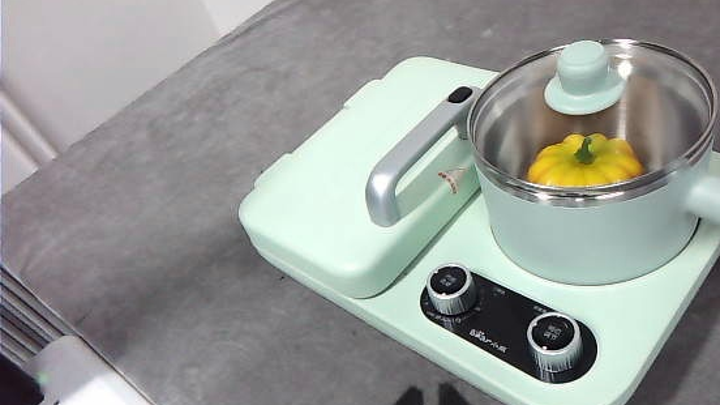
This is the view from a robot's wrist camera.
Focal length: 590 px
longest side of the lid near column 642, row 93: 6.1 inches.
